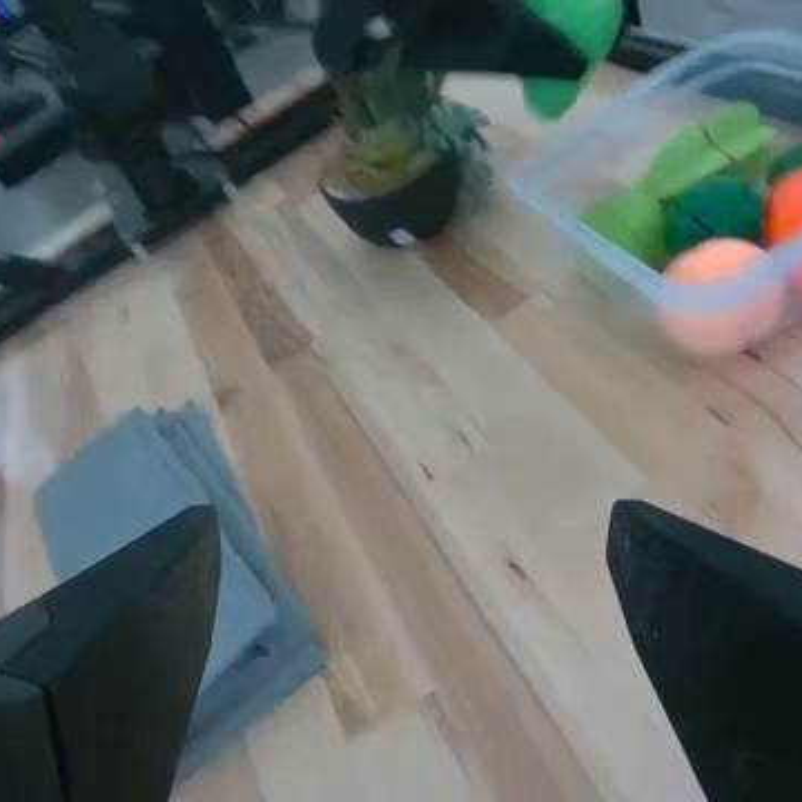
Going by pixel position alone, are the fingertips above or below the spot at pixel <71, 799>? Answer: above
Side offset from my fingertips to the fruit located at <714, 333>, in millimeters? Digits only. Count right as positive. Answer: 157
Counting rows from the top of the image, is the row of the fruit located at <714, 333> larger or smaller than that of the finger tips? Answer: smaller
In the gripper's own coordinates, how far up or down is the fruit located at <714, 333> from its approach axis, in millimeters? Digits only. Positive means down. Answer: 30
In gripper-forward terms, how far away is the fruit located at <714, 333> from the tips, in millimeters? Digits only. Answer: 227
